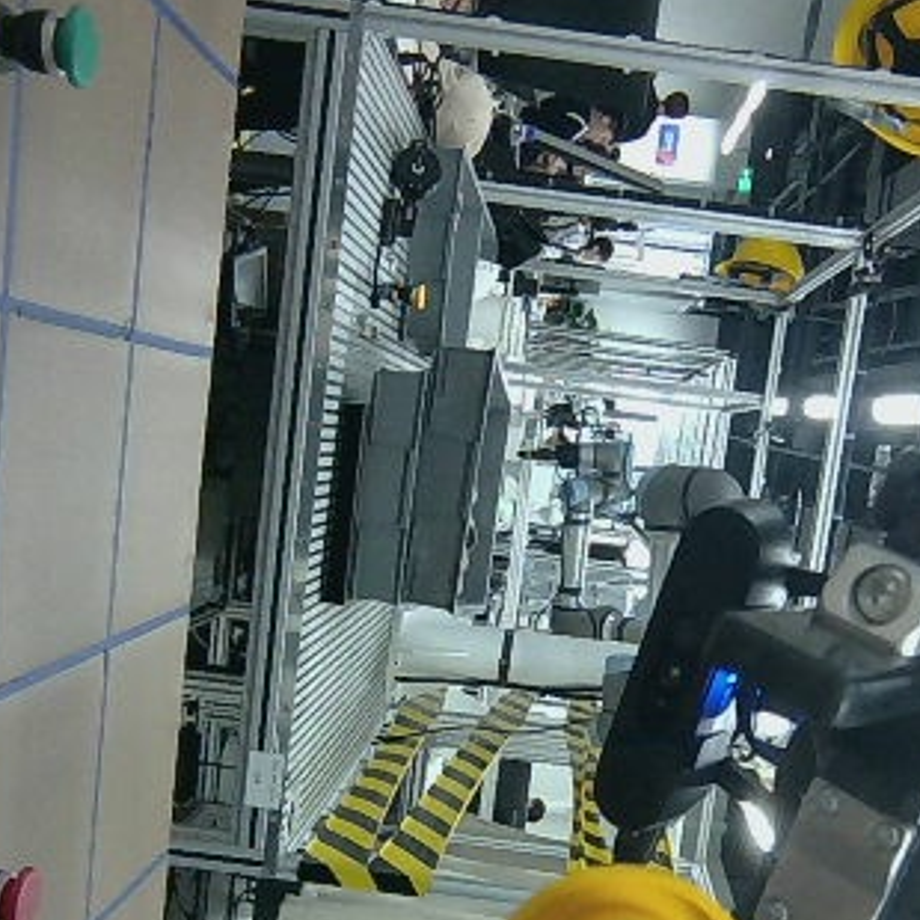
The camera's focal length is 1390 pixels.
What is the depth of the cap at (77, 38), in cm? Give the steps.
Physical size ≈ 3.7 cm
Endpoints: (77, 7), (77, 84)
Apparent size = 84 - 7 = 77 px
Distance from the camera = focal length × physical size / apparent size = 1390 × 3.7 / 77 = 66.8 cm
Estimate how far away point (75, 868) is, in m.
1.05
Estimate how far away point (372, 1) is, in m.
1.93
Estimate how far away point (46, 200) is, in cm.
85.3
